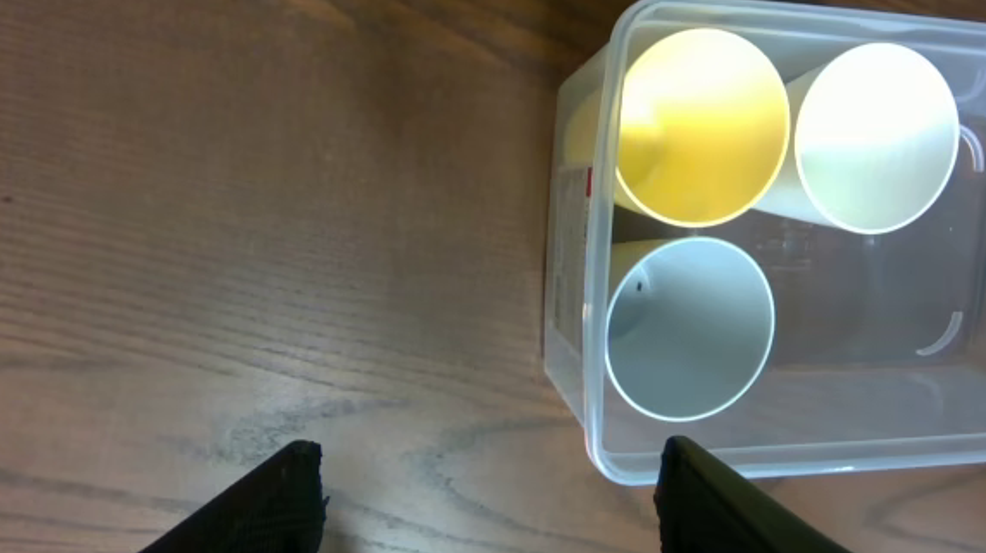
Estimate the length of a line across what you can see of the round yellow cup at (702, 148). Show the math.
Physical size: about 7.9 cm
Opposite edges: (698, 225), (710, 29)
Size in the image = sqrt((710 - 698)^2 + (225 - 29)^2) = 196 px
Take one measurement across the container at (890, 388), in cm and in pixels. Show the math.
Physical size: about 19.4 cm
Opposite edges: (785, 4), (785, 474)
Size in the image = 474 - 4 = 470 px
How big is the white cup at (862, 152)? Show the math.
Physical size: about 7.7 cm
Opposite edges: (843, 228), (891, 43)
Size in the image = sqrt((891 - 843)^2 + (228 - 43)^2) = 191 px
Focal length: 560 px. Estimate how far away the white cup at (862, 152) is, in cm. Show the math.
Distance = focal length * physical size / size in the image = 560 * 7.7 / 191 = 22.6 cm
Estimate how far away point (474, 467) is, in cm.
31.3
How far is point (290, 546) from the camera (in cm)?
8.6
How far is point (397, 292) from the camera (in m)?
0.29
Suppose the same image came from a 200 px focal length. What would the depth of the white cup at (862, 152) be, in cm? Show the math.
Distance = focal length * physical size / size in the image = 200 * 7.7 / 191 = 8.1 cm
